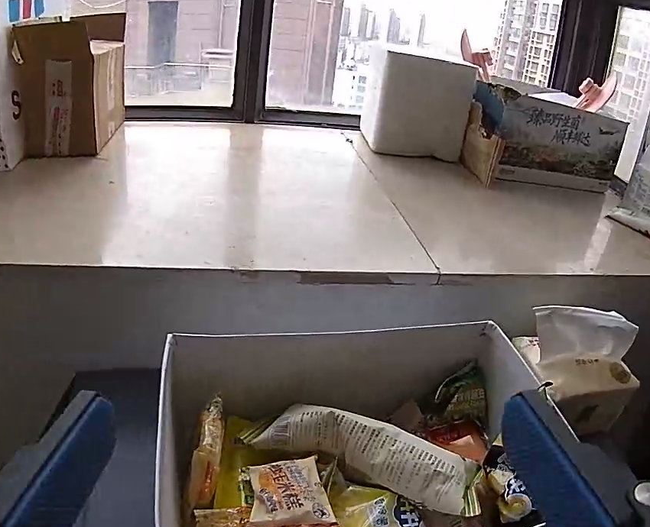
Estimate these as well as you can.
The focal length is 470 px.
[INFO] more distant: the long white packet located at <382, 454> or the white block located at <419, 105>: the white block
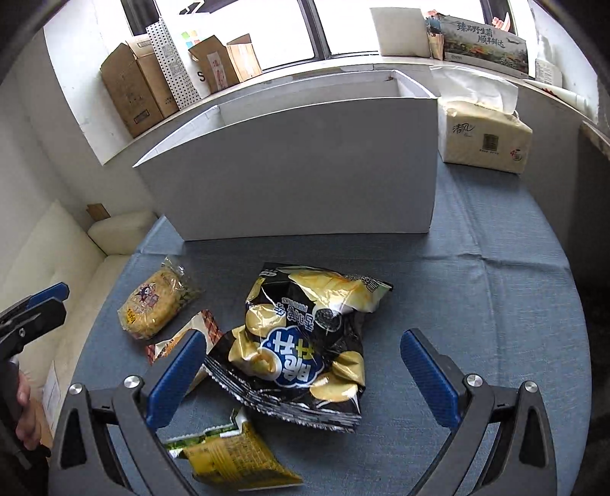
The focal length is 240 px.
[INFO] more distant: the white box located at <297, 168> or the green-and-yellow packet located at <236, 454>: the white box
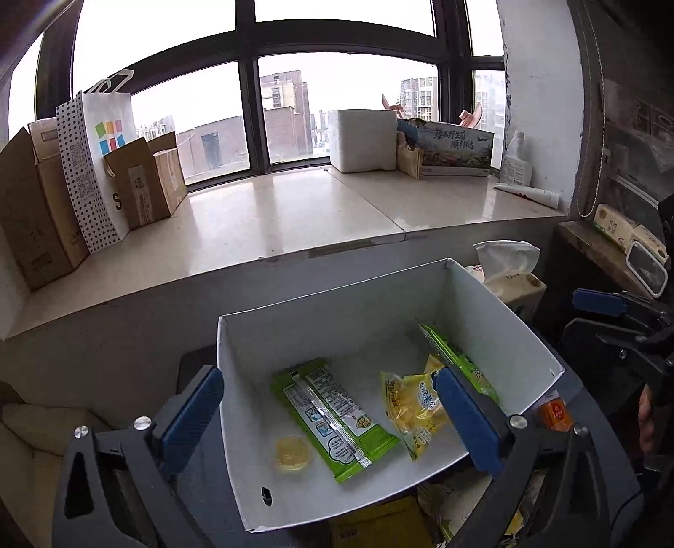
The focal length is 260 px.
[INFO] more distant: pixel <497, 323> or pixel <338, 257>: pixel <338, 257>
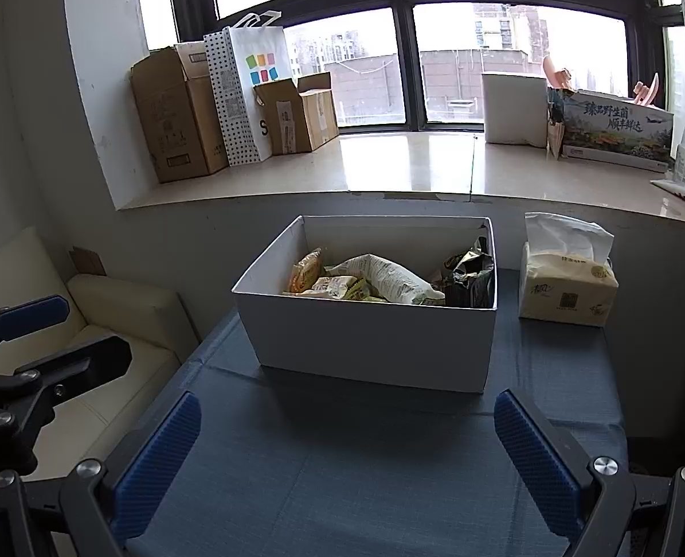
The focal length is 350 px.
[INFO] more distant: pixel <475, 285> or pixel <408, 227>: pixel <408, 227>
